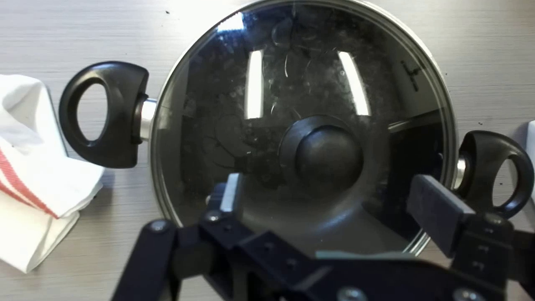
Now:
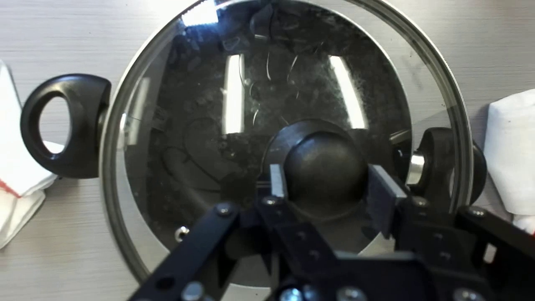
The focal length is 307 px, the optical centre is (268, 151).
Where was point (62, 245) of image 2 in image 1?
[94, 264]
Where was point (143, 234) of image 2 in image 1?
hidden
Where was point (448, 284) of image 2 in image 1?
on the gripper
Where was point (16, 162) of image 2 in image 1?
[55, 183]
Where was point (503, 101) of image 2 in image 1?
out of view
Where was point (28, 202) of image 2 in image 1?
[63, 221]
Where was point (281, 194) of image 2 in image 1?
moved
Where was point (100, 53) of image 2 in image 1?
hidden
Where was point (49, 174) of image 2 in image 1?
[86, 195]
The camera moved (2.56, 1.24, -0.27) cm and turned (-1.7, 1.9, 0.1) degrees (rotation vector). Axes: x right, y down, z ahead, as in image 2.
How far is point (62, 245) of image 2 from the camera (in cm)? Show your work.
Same point in image 1: (94, 264)
Lens distortion: small
Corrected for the turn = (94, 264) rotated by (1.7, -1.9, -0.1) degrees = (82, 256)
Disparity in x = 82 - 62 = 20 px
Pixels from centre = 82 - 268 = -186 px
Depth = (focal length * move right - pixels from centre * move ahead) / disparity = (307 * 2.56 - (-186) * (-0.27)) / 20 = (785.92 - 50.22) / 20 = 735.7 / 20 = 36.8 cm
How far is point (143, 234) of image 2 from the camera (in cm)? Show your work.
Same point in image 1: hidden, so can't triangulate
Estimated depth: about 21.7 cm
